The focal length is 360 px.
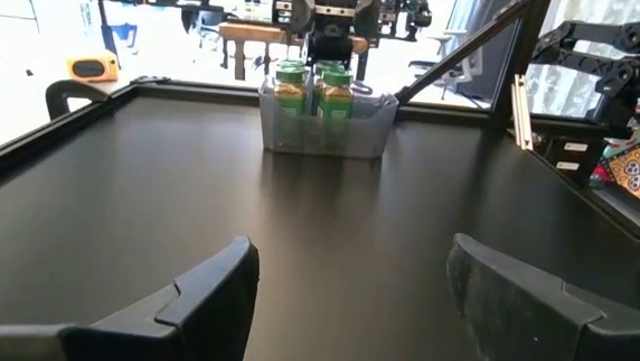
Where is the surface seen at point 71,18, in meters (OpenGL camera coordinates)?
(-2.335, 1.515, -3.407)

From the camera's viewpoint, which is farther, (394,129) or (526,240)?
(394,129)

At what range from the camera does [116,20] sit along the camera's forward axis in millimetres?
3356

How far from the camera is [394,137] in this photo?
73.7 centimetres

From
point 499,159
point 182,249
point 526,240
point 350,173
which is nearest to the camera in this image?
point 182,249

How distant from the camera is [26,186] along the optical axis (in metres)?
0.464

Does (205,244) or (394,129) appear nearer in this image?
(205,244)

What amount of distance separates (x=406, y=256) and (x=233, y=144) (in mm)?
375

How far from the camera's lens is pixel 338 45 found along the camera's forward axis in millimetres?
556

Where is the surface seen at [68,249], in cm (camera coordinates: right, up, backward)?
(-26.0, -7.1, -36.9)

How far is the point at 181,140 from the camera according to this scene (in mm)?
636

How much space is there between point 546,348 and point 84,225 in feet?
1.506

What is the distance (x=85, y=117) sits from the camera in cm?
67.0

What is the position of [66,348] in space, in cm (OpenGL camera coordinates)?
(-2.6, -1.7, -3.6)

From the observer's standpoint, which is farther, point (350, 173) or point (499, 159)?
point (499, 159)

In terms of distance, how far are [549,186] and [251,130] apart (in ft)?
1.767

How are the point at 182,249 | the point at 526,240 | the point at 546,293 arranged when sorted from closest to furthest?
the point at 546,293, the point at 182,249, the point at 526,240

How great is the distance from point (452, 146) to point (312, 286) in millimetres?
502

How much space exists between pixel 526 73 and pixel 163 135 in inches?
30.66

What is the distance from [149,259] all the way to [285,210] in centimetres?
17.0

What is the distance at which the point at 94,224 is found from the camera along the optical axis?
0.408m

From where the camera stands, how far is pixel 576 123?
2.603 ft

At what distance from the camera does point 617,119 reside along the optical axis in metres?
0.771
